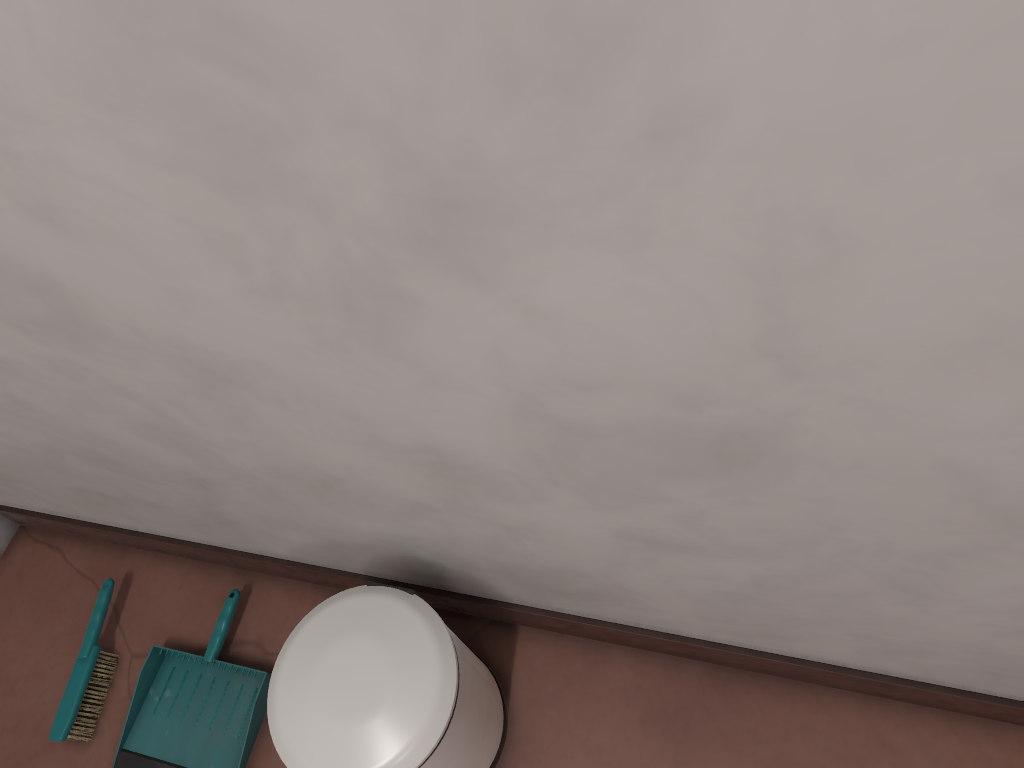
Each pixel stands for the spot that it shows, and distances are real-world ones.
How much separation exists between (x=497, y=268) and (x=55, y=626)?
143.5cm

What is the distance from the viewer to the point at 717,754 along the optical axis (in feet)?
3.547

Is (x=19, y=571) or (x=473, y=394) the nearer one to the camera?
(x=473, y=394)

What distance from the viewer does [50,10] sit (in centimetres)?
35.0

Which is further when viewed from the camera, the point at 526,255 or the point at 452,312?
the point at 452,312

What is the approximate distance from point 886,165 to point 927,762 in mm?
1067

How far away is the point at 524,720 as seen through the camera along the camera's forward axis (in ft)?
3.791

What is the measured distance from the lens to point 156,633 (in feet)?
4.443

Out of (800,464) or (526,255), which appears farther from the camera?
(800,464)

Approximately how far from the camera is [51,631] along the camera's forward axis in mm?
1396

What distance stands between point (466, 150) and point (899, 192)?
211 millimetres

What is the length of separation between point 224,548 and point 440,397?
0.909 metres

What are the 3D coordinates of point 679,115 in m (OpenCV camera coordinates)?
(0.077, -0.123, 0.319)

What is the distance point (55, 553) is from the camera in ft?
4.905

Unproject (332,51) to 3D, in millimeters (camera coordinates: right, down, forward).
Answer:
(-86, -158, 333)

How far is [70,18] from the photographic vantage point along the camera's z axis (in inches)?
13.85

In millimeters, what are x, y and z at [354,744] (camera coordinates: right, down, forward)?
(-186, 425, 822)

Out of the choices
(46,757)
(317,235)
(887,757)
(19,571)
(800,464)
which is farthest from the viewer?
(19,571)

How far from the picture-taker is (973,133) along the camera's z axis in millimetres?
294

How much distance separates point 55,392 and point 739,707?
3.512 feet

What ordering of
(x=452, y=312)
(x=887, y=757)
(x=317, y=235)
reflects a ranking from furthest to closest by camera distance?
(x=887, y=757) → (x=452, y=312) → (x=317, y=235)

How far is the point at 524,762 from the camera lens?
1122mm

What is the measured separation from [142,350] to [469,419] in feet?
1.056
